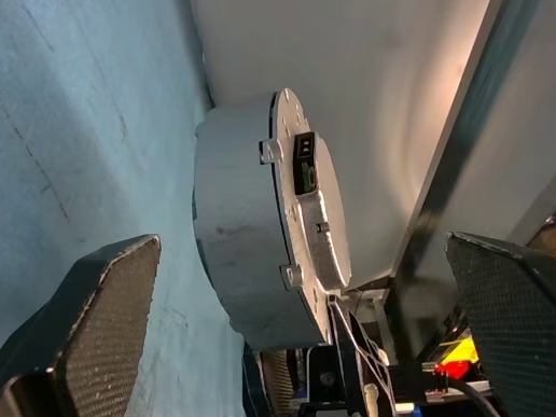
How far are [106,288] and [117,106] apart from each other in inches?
7.20

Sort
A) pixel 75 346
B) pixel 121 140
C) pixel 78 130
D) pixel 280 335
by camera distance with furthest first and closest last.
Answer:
pixel 121 140
pixel 78 130
pixel 280 335
pixel 75 346

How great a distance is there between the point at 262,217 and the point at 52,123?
104 millimetres

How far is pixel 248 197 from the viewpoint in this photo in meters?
0.10

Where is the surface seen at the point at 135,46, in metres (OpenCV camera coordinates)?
(-0.095, -0.107, 0.278)

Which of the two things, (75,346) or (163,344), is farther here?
(163,344)

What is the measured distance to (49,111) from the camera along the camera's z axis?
0.502ft

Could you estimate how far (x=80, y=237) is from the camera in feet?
0.55

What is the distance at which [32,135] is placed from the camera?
0.14m

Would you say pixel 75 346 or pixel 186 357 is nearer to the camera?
pixel 75 346

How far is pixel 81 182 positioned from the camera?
175 mm

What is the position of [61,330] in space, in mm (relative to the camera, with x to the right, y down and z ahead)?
(-33, 18, 62)

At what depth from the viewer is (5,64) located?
0.421 ft

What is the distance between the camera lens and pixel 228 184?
0.10 metres

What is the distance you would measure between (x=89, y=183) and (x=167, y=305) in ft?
0.39

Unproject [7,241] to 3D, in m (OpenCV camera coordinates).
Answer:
(-0.078, 0.010, 0.119)

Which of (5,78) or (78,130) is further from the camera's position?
(78,130)

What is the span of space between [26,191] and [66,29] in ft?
0.27

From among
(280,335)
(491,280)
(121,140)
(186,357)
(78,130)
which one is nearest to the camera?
(491,280)

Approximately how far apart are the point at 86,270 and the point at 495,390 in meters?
0.08

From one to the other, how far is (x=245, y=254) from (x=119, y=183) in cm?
14.5

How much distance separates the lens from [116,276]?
78 millimetres

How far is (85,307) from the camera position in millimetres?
66
